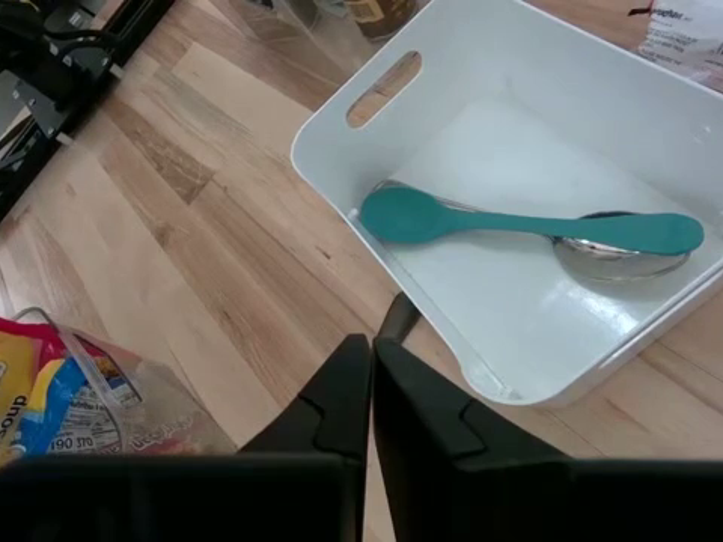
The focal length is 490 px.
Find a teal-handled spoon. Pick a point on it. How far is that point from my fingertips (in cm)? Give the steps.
Where the fingertips would meet: pixel (373, 358), depth ≈ 10.9 cm
Teal-handled spoon: pixel (523, 228), depth ≈ 25.9 cm
Ahead = object depth - fingertip depth = 25.9 - 10.9 = 15.0 cm
Right of the fingertips ≈ 9.4 cm
Down from the fingertips ≈ -4.3 cm
Total distance = sqrt(ahead^2 + right^2 + down^2) = sqrt(15.0^2 + 9.4^2 + (-4.3)^2) = 18.2 cm
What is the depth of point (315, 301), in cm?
33.4
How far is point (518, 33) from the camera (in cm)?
25.9
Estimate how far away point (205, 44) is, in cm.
53.3
